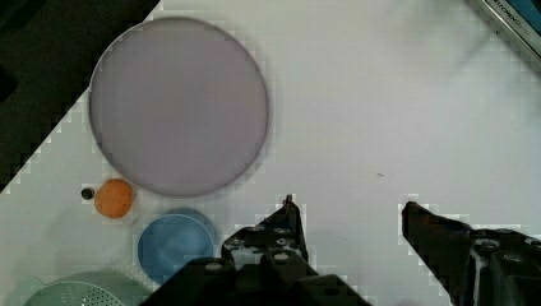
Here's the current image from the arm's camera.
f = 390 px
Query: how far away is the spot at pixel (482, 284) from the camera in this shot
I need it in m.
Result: 0.117 m
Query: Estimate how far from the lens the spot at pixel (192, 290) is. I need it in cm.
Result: 9.3 cm
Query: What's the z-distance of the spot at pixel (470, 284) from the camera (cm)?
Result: 12.3 cm
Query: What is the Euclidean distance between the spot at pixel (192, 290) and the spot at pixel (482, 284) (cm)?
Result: 8.5 cm
